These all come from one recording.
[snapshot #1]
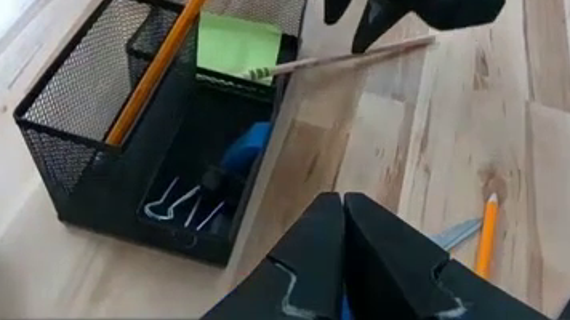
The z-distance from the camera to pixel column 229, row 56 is 0.39 m.
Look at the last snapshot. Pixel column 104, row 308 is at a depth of 0.29 m.
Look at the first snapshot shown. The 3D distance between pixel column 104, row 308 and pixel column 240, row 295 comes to 0.25 m.
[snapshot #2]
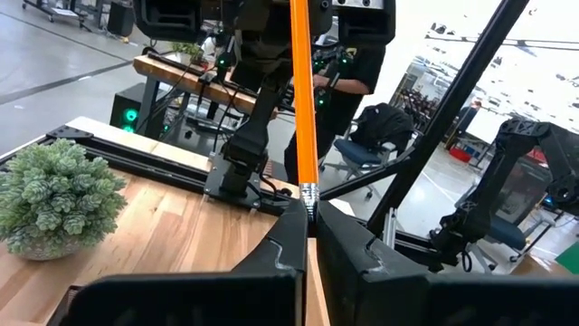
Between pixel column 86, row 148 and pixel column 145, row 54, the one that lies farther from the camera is pixel column 145, row 54.
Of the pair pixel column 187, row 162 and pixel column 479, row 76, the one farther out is pixel column 187, row 162.
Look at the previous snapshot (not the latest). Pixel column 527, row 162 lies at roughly 0.38 m from the camera.
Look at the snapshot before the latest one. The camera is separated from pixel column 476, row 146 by 0.38 m.
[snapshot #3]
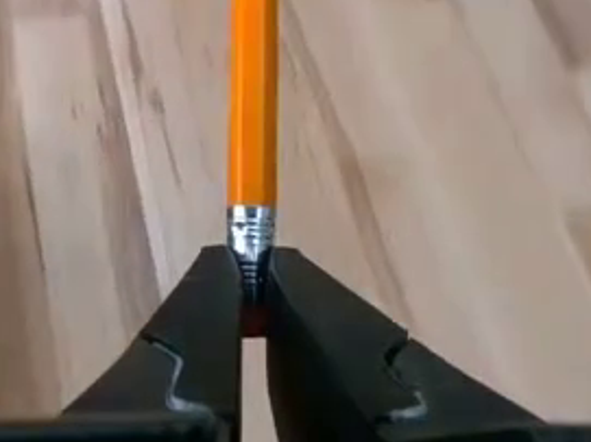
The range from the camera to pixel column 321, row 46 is 0.34 m.
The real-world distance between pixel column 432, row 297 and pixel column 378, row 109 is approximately 0.09 m.
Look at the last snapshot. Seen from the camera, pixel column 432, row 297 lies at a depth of 0.30 m.
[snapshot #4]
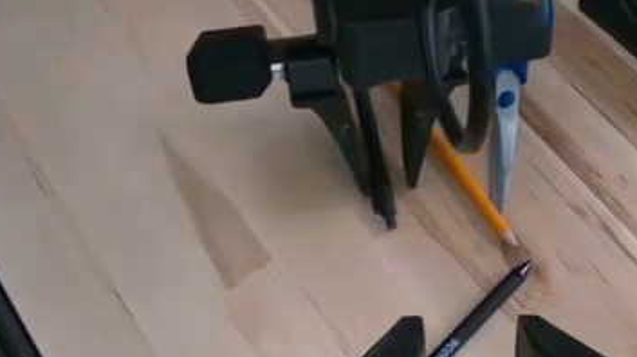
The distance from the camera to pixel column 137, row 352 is 0.34 m.
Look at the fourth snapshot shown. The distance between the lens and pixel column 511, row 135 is 0.37 m.
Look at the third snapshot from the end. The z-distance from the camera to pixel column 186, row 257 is 0.47 m.
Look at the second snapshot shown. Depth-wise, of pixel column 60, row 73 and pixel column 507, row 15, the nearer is pixel column 507, row 15.
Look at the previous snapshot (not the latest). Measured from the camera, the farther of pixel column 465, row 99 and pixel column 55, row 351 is pixel column 465, row 99.
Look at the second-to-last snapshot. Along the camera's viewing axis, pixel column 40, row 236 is 0.28 m out.
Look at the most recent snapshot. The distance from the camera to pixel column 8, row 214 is 0.39 m.
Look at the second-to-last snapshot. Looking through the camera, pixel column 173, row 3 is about 0.34 m away.
